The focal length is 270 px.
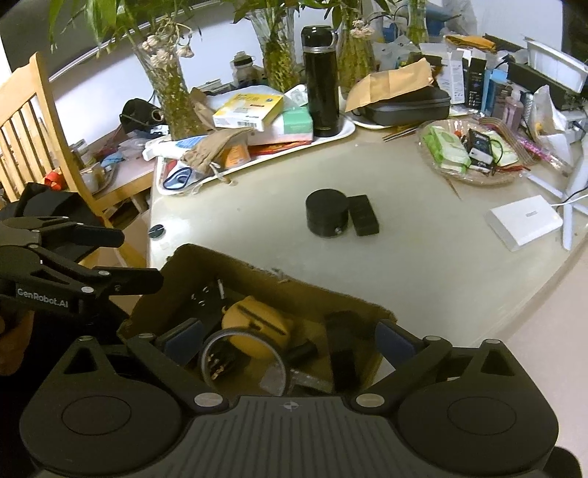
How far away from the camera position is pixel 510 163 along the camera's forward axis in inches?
15.54

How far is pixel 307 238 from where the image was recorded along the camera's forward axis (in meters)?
0.378

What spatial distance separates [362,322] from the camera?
24.1 cm

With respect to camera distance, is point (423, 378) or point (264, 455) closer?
point (264, 455)

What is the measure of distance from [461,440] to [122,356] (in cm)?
9.2

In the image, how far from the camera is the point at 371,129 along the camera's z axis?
55.3 centimetres

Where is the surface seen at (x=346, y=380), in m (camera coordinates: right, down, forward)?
(0.044, 0.100, 0.201)

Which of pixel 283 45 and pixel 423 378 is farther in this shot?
pixel 283 45

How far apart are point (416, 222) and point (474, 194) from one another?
0.147 m

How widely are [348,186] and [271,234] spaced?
0.154 meters

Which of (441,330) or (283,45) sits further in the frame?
(283,45)

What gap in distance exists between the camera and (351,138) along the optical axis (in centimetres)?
53.7

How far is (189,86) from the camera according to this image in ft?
2.907

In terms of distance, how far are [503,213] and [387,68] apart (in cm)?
55.4

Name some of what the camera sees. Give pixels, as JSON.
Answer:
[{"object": "wooden chair", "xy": [26, 121]}]

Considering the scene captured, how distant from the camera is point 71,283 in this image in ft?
0.362

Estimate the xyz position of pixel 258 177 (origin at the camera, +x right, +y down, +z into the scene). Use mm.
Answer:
(-60, -142, 487)

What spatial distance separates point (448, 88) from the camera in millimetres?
561
